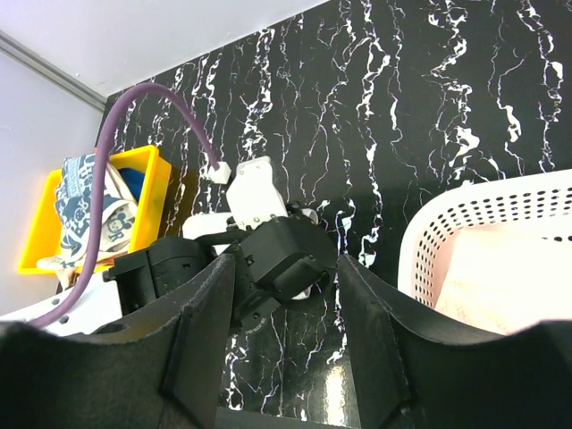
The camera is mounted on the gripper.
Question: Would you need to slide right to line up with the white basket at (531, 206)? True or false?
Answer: True.

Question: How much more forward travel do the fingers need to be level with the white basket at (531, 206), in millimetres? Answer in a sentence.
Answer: Moving straight along its axis, the tool tip reaches the level of the white basket at (531, 206) after 154 millimetres.

